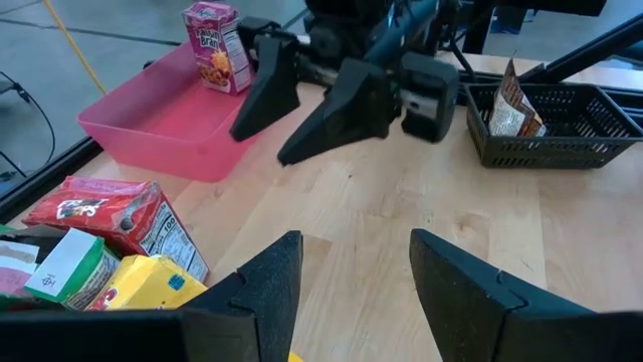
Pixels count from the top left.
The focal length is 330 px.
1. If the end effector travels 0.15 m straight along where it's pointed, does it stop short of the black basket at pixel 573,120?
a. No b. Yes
b. Yes
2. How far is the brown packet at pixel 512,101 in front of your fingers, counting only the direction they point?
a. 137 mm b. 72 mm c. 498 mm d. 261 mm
d. 261 mm
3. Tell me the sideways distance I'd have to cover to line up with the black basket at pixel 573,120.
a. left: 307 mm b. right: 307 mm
b. right: 307 mm
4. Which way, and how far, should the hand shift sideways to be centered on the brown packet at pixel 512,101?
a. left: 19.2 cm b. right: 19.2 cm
b. right: 19.2 cm
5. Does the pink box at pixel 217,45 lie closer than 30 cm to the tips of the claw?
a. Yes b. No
b. No
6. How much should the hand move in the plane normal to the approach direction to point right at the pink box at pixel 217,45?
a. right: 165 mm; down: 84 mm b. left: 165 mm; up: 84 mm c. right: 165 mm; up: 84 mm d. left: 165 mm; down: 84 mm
b. left: 165 mm; up: 84 mm
